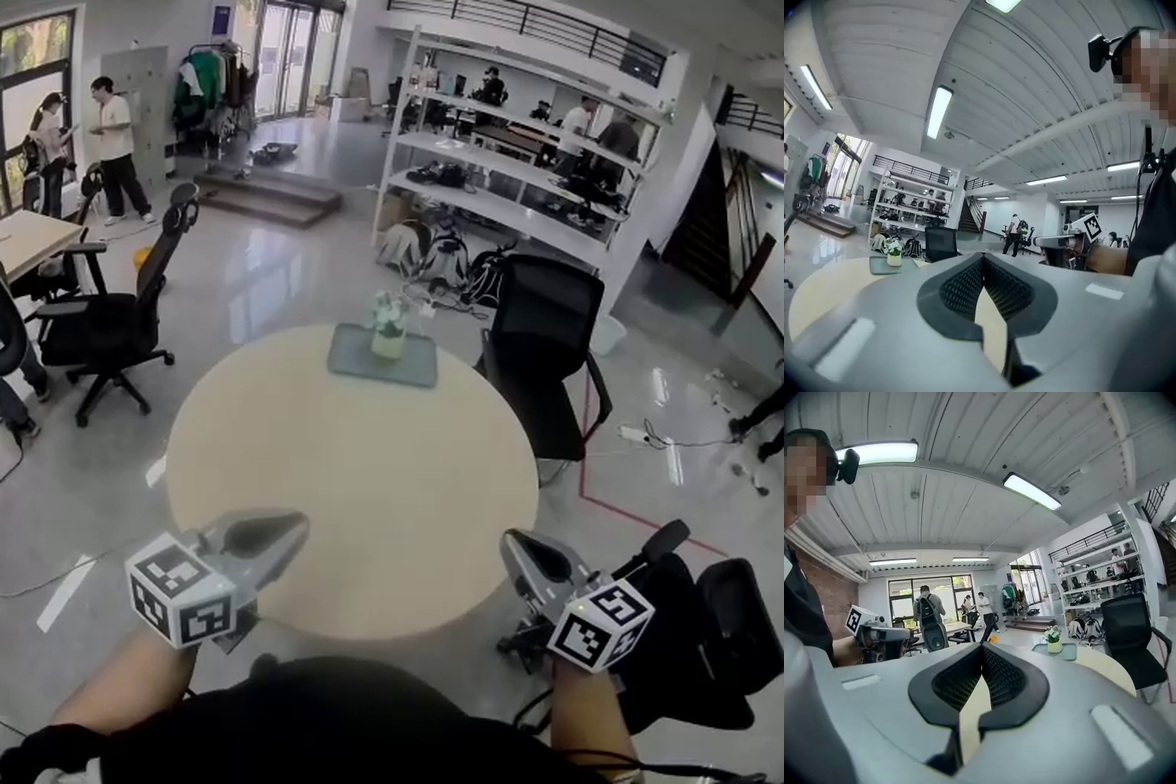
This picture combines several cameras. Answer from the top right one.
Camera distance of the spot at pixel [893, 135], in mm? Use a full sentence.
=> The estimated depth of the spot at pixel [893, 135] from the camera is 2616 mm.
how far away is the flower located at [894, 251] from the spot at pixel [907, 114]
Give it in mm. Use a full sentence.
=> The 3D distance between the spot at pixel [907, 114] and the flower located at [894, 251] comes to 2552 mm.
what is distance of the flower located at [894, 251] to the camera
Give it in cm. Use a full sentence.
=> Looking through the camera, the flower located at [894, 251] is about 64.5 cm away.
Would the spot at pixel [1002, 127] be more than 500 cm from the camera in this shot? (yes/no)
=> No
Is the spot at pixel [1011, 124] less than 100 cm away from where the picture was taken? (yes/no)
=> No
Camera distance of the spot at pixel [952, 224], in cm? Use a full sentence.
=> Measured from the camera, the spot at pixel [952, 224] is 346.5 cm away.
